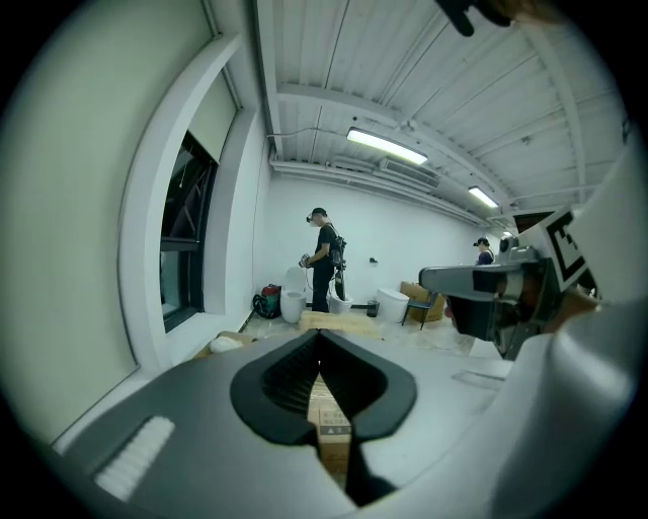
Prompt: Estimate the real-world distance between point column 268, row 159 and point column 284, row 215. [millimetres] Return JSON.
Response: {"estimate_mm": 1041}

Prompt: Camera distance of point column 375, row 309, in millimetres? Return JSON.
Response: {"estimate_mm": 2921}

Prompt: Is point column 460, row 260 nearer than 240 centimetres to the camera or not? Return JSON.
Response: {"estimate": false}

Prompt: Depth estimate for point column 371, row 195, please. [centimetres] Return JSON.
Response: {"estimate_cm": 314.8}

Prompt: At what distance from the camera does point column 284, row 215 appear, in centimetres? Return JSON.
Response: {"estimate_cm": 282.3}

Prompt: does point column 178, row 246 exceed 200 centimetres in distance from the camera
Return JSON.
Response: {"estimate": false}

